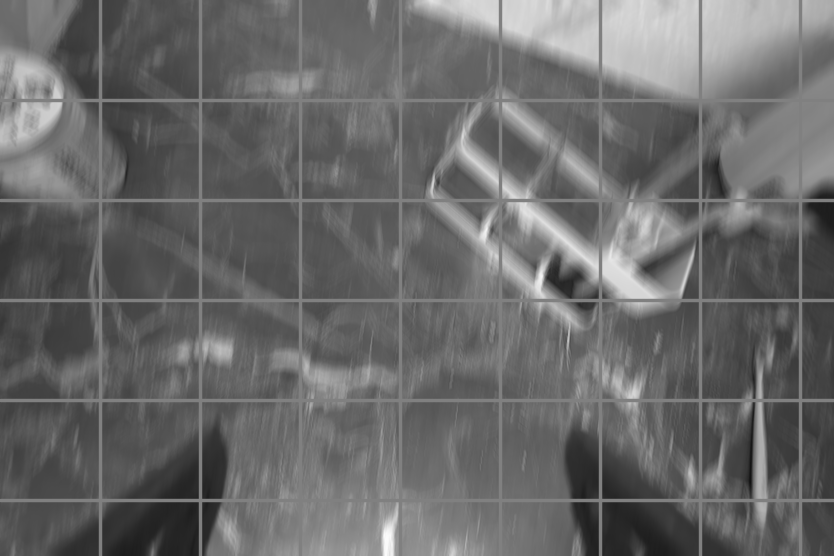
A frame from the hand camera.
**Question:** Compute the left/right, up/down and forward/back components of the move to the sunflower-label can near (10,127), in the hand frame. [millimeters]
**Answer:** Left by 251 millimeters, up by 55 millimeters and forward by 170 millimeters.

